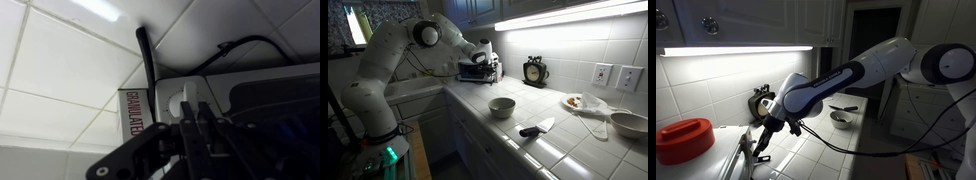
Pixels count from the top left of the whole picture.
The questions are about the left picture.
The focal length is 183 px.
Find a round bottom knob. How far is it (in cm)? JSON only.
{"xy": [190, 90], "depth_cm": 18.4}
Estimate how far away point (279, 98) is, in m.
0.224
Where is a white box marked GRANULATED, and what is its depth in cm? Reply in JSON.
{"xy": [135, 112], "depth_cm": 22.2}
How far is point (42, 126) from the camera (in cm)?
28.1
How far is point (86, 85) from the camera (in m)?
0.230
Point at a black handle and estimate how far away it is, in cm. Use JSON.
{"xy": [146, 54], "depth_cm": 19.4}
